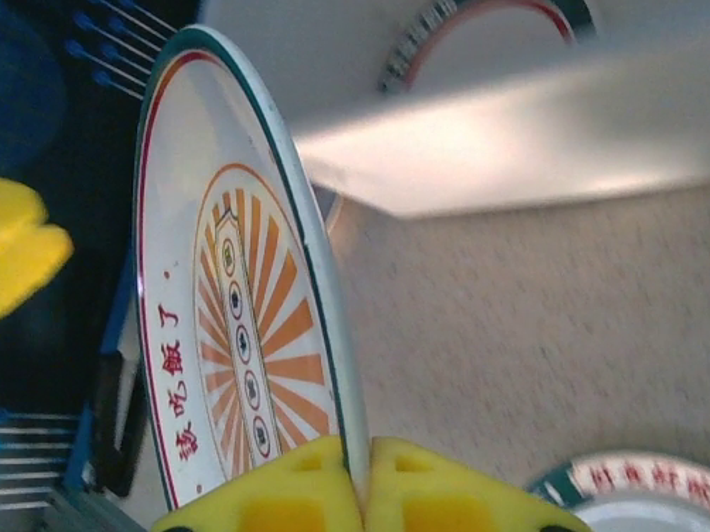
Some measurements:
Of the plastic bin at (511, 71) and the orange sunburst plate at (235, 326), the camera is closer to the orange sunburst plate.
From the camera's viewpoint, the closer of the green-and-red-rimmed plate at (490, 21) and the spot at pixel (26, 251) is the spot at pixel (26, 251).
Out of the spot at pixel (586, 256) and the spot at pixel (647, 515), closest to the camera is the spot at pixel (647, 515).
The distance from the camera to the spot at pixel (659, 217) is 0.322 m.
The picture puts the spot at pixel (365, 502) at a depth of 0.070 m.
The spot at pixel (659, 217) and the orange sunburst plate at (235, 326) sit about 0.269 m from each other.
